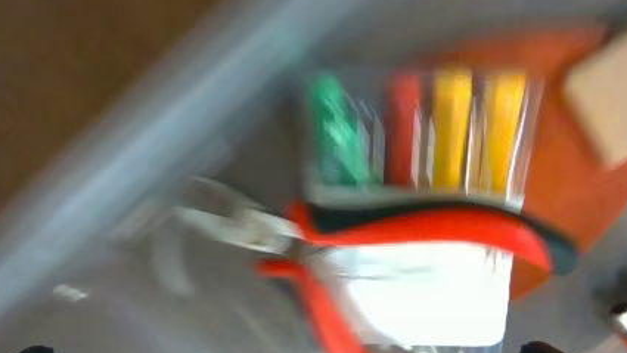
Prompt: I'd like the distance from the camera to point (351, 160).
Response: Looks like 15.9cm.

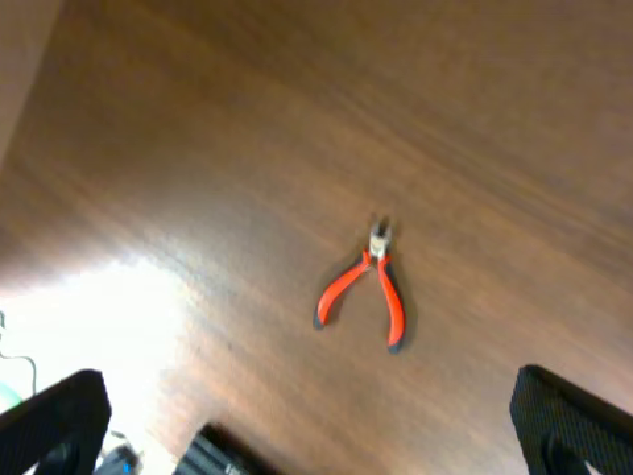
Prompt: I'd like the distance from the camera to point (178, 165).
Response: Looks like 41.1cm.

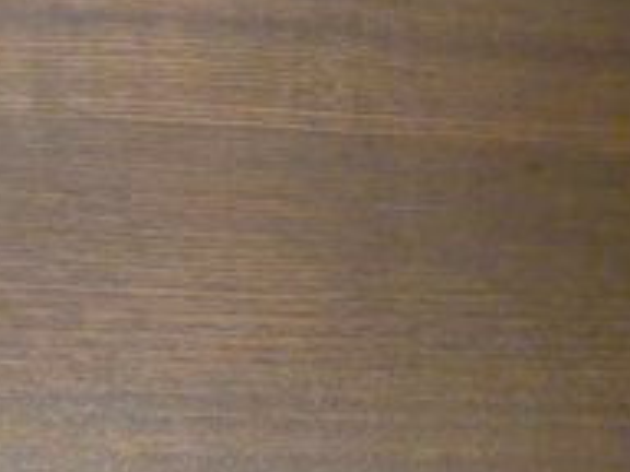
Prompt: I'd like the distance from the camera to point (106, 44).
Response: Looks like 46.1cm.

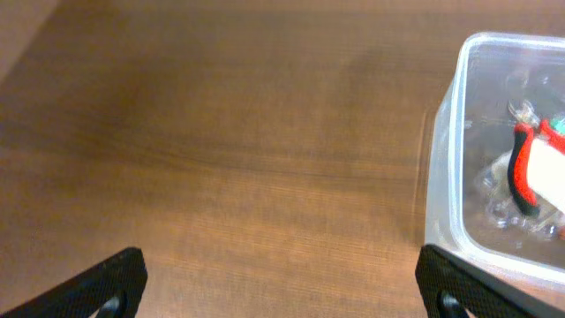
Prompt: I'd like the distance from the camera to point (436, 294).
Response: Looks like 8.4cm.

